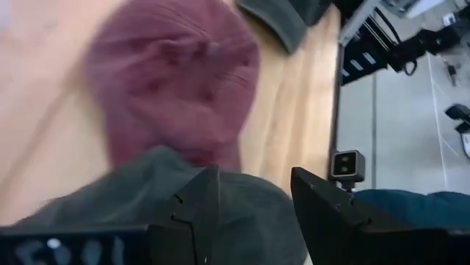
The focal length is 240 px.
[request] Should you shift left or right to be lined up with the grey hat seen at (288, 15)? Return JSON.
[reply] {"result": "right"}
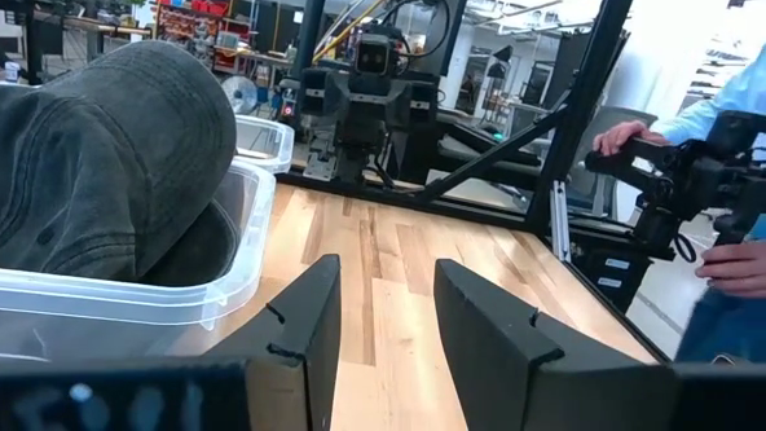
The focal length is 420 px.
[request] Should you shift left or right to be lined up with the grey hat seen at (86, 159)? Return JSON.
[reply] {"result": "left"}
